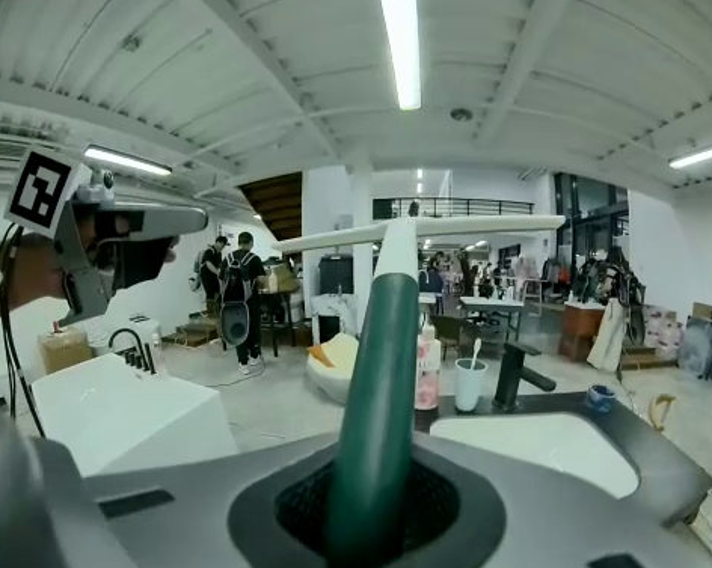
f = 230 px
Tell me the distance between the point at (219, 133) and the point at (296, 332). (Unit: m) 2.93
Find the distance between the point at (210, 348) and the camera. (Unit: m) 3.16
Estimate the real-world distance between the point at (267, 201) and the point at (367, 140). (Unit: m) 2.28
Pick the farther one: the point at (219, 133) or the point at (267, 201). point at (267, 201)
Check whether the distance from the camera to the point at (178, 330) is below 2 meters. nope
Checking: how far is the point at (359, 154) from my camera right now (m)? 2.94
